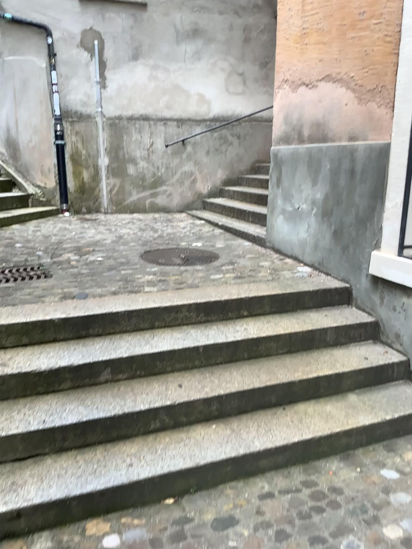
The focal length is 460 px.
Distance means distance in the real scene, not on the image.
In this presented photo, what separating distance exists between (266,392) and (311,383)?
0.98 ft

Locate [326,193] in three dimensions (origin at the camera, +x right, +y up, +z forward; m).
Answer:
(0.93, 0.58, 3.52)

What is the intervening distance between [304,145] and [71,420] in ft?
9.02

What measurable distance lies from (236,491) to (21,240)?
3769 mm

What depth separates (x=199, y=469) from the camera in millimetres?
2135

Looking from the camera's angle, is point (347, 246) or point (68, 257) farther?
point (68, 257)

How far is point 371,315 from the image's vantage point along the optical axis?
319 centimetres

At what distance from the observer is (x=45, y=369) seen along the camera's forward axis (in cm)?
241

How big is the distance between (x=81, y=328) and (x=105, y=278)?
808mm

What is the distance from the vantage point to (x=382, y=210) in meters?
2.95

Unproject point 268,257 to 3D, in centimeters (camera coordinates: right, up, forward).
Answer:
(59, 10, 430)

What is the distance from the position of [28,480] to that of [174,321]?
1.23m

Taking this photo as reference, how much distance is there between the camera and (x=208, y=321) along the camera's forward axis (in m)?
2.97

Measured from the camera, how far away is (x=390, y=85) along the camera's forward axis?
9.20ft

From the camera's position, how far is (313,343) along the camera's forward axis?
9.84 feet

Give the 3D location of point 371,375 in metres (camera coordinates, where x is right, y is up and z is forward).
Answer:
(1.04, -0.67, 2.87)

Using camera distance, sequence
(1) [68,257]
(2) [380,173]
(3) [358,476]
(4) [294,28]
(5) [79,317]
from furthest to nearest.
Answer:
(1) [68,257] → (4) [294,28] → (2) [380,173] → (5) [79,317] → (3) [358,476]

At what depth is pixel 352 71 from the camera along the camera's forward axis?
3.14 m

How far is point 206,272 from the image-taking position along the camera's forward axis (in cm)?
372

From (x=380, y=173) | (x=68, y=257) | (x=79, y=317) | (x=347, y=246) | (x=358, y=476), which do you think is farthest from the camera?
(x=68, y=257)

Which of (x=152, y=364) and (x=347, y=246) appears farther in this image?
(x=347, y=246)

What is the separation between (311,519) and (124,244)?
329cm

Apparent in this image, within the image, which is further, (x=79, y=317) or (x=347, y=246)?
(x=347, y=246)
